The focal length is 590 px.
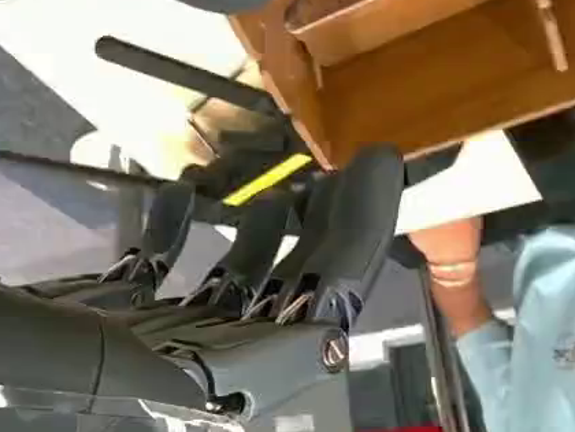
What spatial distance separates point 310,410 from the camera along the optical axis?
105.0 cm

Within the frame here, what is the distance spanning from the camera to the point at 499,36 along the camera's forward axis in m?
0.248

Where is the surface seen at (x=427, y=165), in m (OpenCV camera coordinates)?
(0.104, -0.038, 0.438)

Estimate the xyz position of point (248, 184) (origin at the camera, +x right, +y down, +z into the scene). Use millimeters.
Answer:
(-27, -22, 402)

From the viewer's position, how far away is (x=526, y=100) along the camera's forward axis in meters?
0.228

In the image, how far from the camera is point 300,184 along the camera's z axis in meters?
0.416

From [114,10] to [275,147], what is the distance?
128 millimetres

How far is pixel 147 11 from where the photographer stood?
34.3 centimetres

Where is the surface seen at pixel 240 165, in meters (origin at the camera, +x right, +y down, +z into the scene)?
(-0.032, -0.035, 0.406)

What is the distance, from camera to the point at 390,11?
26.3 centimetres

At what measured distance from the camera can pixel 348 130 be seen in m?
0.262

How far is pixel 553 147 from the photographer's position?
489mm

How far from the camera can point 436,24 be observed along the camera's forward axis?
269 millimetres
